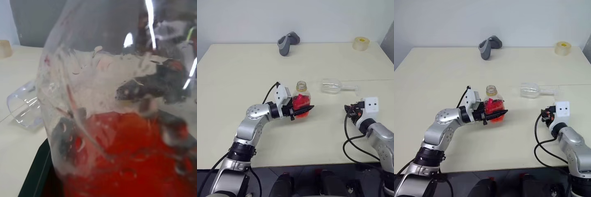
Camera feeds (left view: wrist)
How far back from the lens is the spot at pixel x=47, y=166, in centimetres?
6.7 centimetres
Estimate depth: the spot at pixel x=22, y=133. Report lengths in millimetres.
267 millimetres
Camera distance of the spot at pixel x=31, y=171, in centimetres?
6.5 centimetres
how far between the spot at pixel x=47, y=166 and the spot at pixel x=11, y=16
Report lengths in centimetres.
99.5 centimetres
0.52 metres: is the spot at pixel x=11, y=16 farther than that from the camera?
yes
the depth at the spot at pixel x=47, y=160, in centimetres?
6.9 centimetres
